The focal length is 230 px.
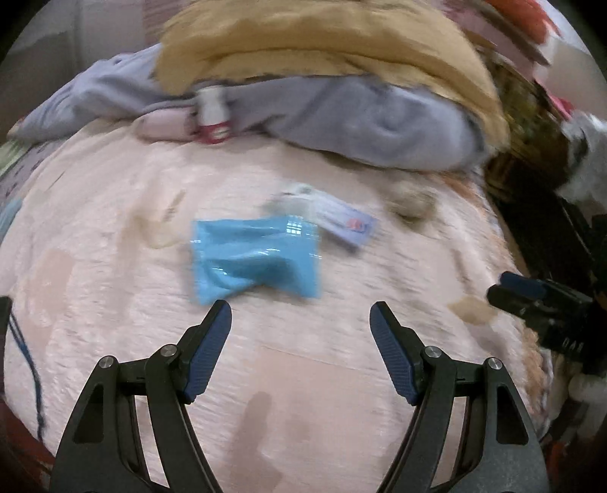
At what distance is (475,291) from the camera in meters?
0.217

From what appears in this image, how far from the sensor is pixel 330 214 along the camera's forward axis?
0.854 feet

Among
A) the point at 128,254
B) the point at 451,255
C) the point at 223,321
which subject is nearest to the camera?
the point at 223,321

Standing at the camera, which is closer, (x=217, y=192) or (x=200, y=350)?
(x=200, y=350)

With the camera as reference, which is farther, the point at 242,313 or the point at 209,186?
the point at 209,186

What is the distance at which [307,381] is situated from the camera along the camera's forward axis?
0.167 metres

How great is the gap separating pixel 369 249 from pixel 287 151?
20.4 cm

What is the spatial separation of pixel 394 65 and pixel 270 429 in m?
0.448

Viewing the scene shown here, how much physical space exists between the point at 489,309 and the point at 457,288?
0.172 ft

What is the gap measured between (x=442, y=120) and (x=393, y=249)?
0.197 meters

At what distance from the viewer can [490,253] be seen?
24.7cm

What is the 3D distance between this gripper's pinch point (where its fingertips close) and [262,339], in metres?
0.080

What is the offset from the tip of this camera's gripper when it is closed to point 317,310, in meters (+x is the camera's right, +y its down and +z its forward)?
(0.016, 0.023, 0.080)

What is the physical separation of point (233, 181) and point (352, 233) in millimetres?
178

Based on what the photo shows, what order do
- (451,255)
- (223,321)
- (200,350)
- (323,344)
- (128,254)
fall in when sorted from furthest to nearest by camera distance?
1. (451,255)
2. (128,254)
3. (323,344)
4. (223,321)
5. (200,350)

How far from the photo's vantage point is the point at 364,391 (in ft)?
0.521

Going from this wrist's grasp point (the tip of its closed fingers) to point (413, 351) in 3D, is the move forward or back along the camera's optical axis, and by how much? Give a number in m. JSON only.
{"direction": "back", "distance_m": 0.059}

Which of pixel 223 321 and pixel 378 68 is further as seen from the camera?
pixel 378 68

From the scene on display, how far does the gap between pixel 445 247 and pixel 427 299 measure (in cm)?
8.7

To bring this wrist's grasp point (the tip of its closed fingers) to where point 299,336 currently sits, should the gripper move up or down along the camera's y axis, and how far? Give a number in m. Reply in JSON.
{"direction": "down", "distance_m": 0.042}

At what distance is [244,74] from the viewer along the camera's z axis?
290 millimetres

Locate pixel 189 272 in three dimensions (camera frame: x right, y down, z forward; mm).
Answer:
(-114, 26, 221)

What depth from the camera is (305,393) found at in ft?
0.522

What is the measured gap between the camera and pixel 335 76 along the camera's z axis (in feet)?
0.896

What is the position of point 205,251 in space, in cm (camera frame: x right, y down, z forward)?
(-9.2, 0.3, 21.3)

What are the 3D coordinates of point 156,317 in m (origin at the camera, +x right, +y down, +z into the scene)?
(-0.136, 0.066, 0.184)

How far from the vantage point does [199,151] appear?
1.130 ft
